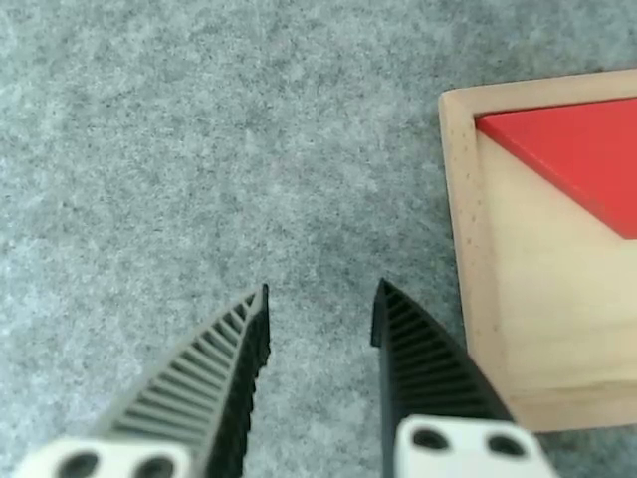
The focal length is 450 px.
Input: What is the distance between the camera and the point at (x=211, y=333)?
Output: 0.105 m, roughly.
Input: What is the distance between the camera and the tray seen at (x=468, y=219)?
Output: 0.163 m, roughly.
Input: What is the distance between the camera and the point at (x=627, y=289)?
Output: 0.162 m, roughly.
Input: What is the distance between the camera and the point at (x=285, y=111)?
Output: 0.175 m, roughly.
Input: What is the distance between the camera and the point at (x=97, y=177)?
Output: 0.178 m, roughly.
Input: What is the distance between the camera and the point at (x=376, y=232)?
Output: 0.170 m, roughly.
